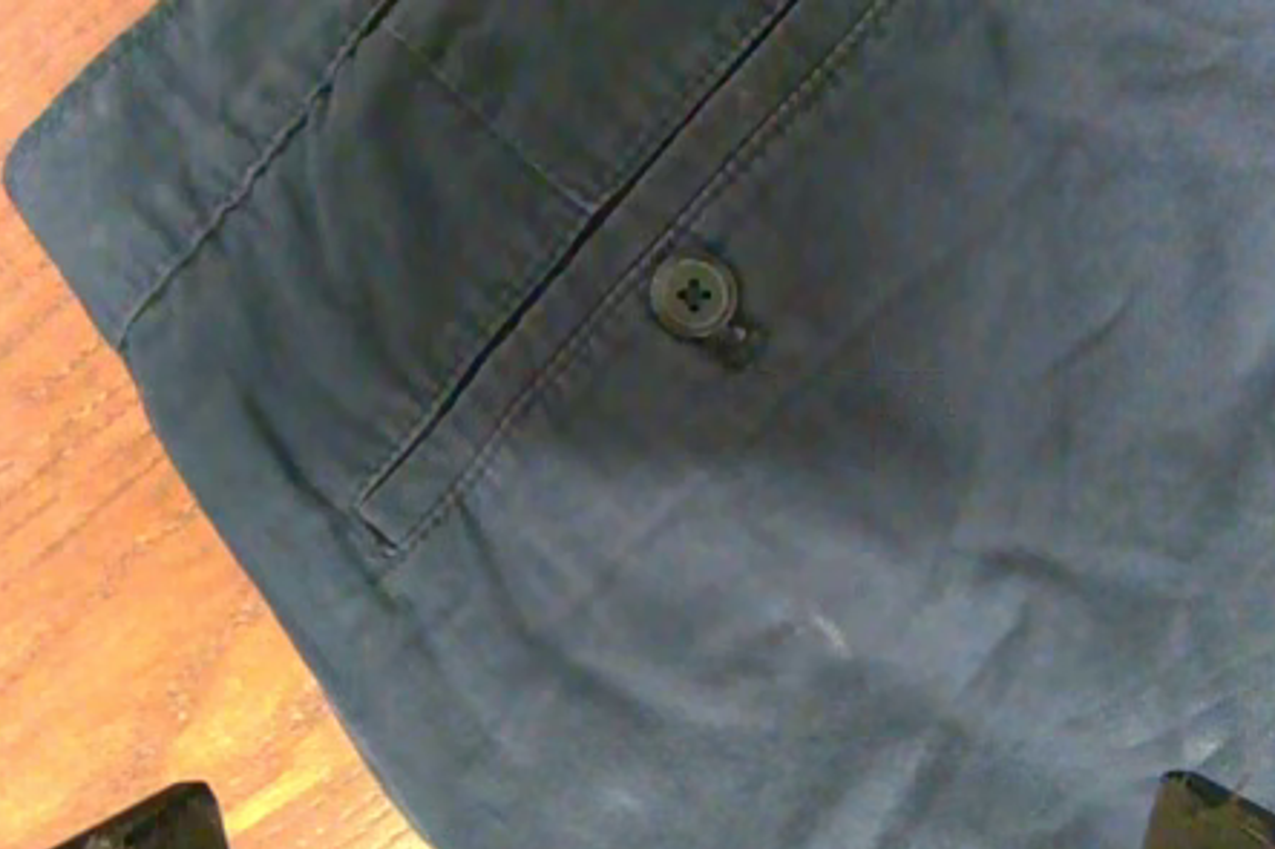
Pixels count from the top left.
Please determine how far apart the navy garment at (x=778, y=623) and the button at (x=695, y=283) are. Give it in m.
Straight line: 0.062 metres.
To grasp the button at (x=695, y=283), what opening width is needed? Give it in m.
Best guess: 0.015 metres.
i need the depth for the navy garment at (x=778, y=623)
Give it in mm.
167 millimetres, roughly.
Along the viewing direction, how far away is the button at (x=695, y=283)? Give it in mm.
About 165 millimetres.
